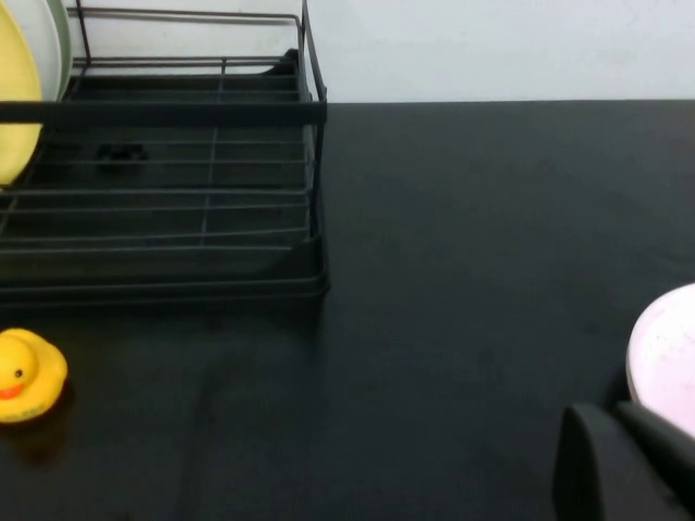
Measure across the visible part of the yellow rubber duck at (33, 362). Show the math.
Actual span ≈ 4.4 cm
Edges: (33, 333), (33, 417)
Apparent span = 417 − 333 = 84 px
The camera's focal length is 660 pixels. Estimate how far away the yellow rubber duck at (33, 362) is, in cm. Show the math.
Depth = focal length × actual span ÷ apparent span = 660 × 4.4 ÷ 84 = 34.6 cm
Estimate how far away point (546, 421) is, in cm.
36.5
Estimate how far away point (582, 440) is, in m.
0.103
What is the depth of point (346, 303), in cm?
42.3
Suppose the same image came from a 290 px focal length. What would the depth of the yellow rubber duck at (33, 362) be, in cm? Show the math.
Depth = focal length × actual span ÷ apparent span = 290 × 4.4 ÷ 84 = 15.2 cm
